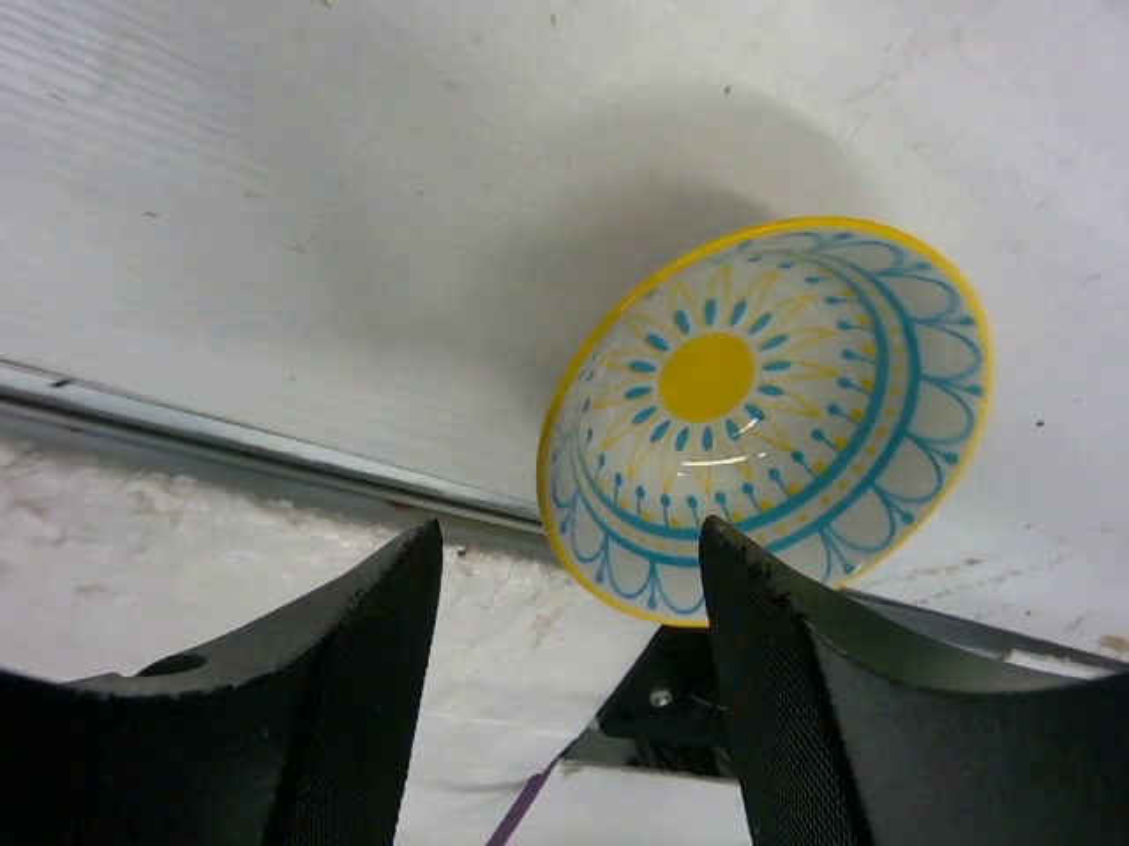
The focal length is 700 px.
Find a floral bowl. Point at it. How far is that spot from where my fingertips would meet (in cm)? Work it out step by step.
Where the fingertips would meet: pixel (572, 517), depth: about 14.9 cm
Floral bowl: pixel (785, 386), depth: about 21.1 cm
Ahead = object depth - fingertip depth = 21.1 - 14.9 = 6.2 cm
Right of the fingertips: about 6.4 cm
Down from the fingertips: about -3.2 cm
Total distance = sqrt(ahead^2 + right^2 + down^2) = sqrt(6.2^2 + 6.4^2 + (-3.2)^2) = 9.5 cm
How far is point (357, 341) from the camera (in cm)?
19.0
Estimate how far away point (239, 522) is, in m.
0.208
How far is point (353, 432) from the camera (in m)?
0.205
